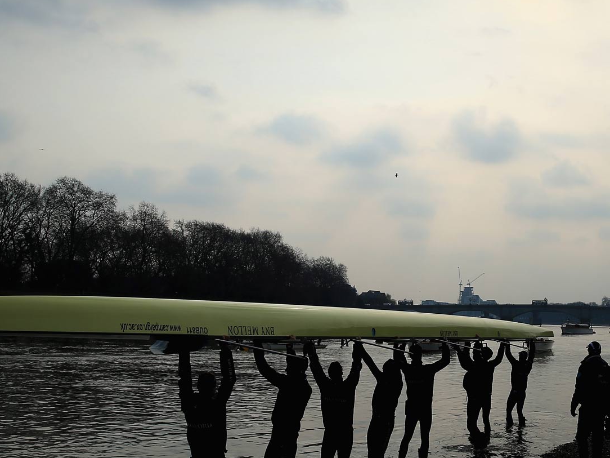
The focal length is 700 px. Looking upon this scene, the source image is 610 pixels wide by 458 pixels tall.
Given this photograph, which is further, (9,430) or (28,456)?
(9,430)

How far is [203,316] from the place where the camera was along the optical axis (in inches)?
320

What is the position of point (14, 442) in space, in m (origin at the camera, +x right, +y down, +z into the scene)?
(-6.70, 4.95, 16.54)

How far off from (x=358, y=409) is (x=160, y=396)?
725cm

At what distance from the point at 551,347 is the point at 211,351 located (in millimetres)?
34632

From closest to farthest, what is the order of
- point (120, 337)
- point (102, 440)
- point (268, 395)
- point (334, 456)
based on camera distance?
point (120, 337) < point (334, 456) < point (102, 440) < point (268, 395)

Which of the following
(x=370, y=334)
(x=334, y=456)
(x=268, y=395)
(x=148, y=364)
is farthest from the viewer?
(x=148, y=364)

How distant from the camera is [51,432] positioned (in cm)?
1784

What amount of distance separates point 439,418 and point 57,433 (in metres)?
11.1

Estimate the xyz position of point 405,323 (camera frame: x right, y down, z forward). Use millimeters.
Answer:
(1707, 1601, 11820)

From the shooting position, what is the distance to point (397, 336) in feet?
37.3

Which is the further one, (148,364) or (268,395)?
(148,364)

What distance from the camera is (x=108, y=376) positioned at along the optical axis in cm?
3344

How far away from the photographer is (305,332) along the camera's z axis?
9.05 m

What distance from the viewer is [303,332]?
9.03m

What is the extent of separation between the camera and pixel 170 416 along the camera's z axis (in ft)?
68.6

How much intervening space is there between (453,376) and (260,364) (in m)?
33.0

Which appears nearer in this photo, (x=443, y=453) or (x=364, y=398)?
(x=443, y=453)

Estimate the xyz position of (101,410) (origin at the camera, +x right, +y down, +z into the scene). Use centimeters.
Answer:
(-626, 562, 2199)

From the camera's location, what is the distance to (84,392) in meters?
26.6

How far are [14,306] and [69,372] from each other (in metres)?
29.5

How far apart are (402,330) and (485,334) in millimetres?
3804

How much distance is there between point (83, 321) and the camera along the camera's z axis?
24.0ft
